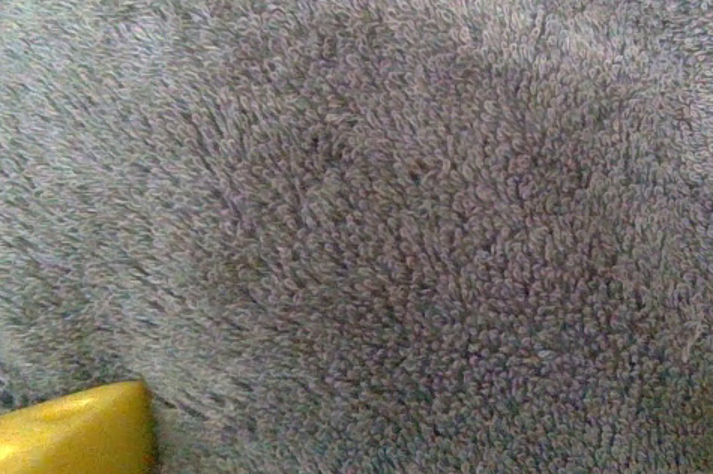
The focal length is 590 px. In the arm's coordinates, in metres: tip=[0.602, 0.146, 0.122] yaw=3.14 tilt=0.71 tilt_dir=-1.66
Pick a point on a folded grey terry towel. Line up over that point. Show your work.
Folded grey terry towel: at (431, 158)
Going straight down, the gripper lands at: (442, 410)
Gap right in the picture ≈ -0.001 m
Gap up in the picture ≈ 0.040 m
Picture right, in the arm's axes = (cos(yaw), sin(yaw)) = (cos(3.14), sin(3.14)) = (-1.000, 0.002)
Picture up, in the arm's axes = (-sin(yaw), cos(yaw)) = (-0.002, -1.000)
Move = gap right · picture right + gap up · picture up = -0.001 · (-1.000, 0.002) + 0.040 · (-0.002, -1.000) = (0.001, -0.040) m
New position = tip + move = (0.602, 0.146) + (0.001, -0.040) = (0.603, 0.106) m
Distance to move = √(0.001² + (-0.040)²) = 0.040 m
Lined up before the move (within 0.02 m)? 0.040 ≥ 0.02, so no
